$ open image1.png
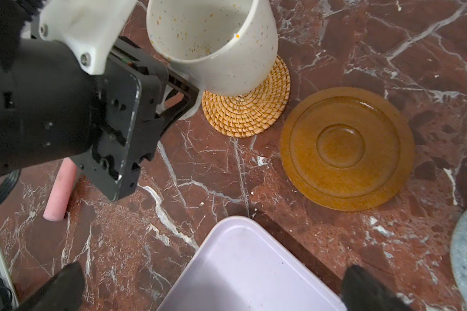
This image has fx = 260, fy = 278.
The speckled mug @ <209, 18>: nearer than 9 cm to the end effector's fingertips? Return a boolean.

False

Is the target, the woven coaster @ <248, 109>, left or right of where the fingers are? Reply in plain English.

Aligning the TCP with the woven coaster @ <248, 109> requires a shift to the right.

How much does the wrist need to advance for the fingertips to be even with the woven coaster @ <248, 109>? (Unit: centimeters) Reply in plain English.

The fingertips would come level with the woven coaster @ <248, 109> after a forward move of 20.9 cm.

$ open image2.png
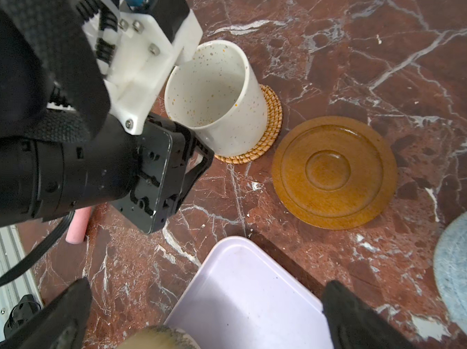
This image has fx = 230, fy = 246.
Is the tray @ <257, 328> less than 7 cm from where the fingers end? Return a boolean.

False

